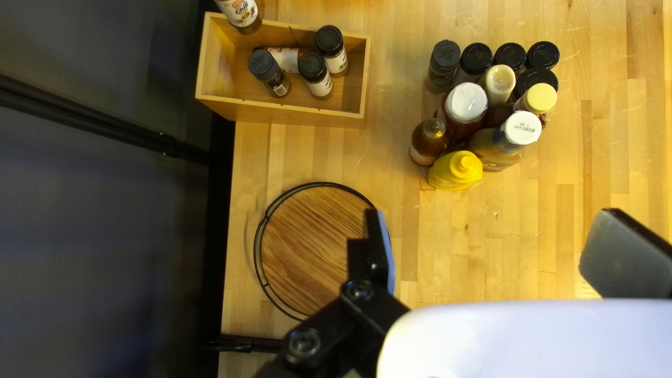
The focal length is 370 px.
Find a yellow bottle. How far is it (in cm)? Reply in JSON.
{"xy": [456, 169], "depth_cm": 51.8}
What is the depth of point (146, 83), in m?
0.710
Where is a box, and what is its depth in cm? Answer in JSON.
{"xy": [257, 108], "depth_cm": 61.9}
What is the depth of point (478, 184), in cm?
64.2
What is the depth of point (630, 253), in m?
0.126
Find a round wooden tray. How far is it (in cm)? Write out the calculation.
Location: (313, 218)
Opposite edges: (279, 308), (331, 182)
Span in the image = √((331 - 279)² + (308 - 182)²) = 136 px
Physical span ≈ 24.1 cm
Distance from the camera = focal length × physical span / span in the image = 370 × 24.1 / 136 = 65.6 cm
